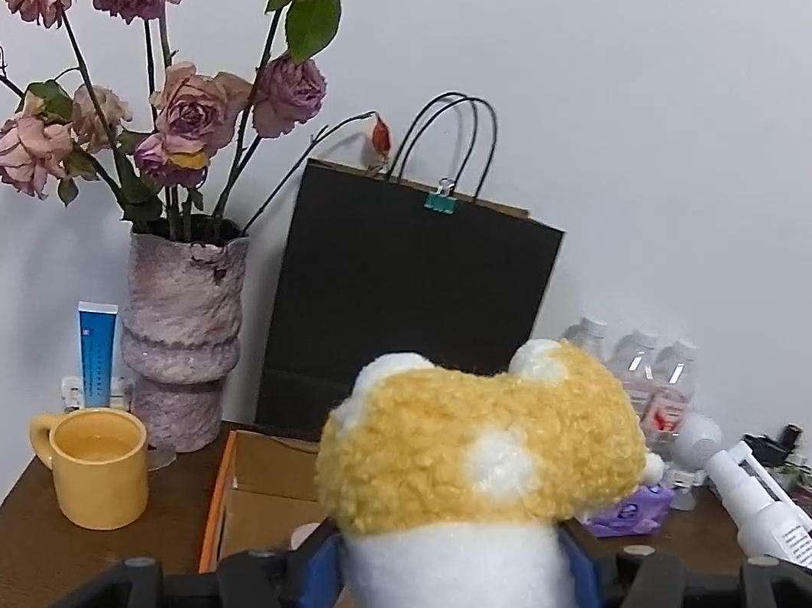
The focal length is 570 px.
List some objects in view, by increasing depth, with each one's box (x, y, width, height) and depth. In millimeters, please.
dried pink rose: [151, 62, 100, 95], 343 mm
dried pink rose: [134, 132, 76, 56], 357 mm
dried pink rose: [252, 53, 74, 85], 380 mm
dried pink rose: [71, 84, 62, 69], 414 mm
yellow mug: [29, 407, 119, 123], 474 mm
teal binder clip: [424, 178, 31, 36], 501 mm
blue tube: [79, 302, 39, 105], 511 mm
purple tissue pack: [585, 485, 88, 53], 651 mm
clear plastic bottle: [562, 316, 45, 46], 671 mm
clear plastic bottle: [605, 330, 53, 89], 704 mm
clear plastic bottle: [643, 340, 54, 101], 717 mm

